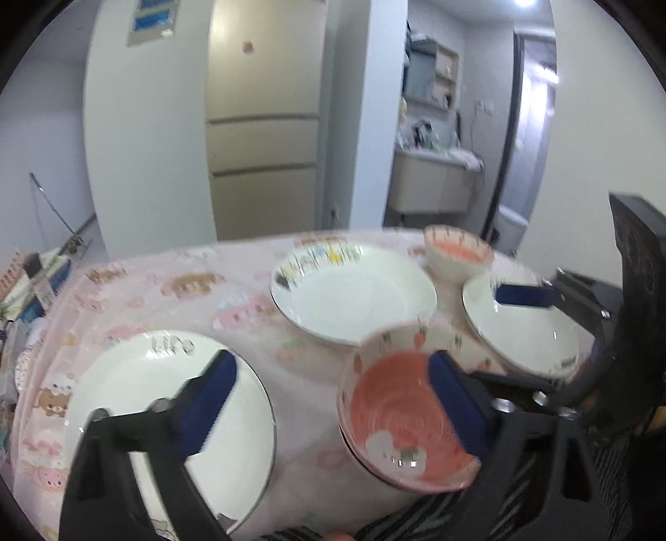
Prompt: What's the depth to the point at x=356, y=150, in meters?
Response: 1.278 m.

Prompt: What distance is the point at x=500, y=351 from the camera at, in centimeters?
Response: 22.8 cm.

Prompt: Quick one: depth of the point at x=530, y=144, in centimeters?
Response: 216.1 cm.

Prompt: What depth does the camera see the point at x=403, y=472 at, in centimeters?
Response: 13.5 cm.

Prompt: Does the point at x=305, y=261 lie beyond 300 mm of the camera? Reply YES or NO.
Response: YES.

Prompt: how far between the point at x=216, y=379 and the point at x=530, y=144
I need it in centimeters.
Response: 374.4 cm.

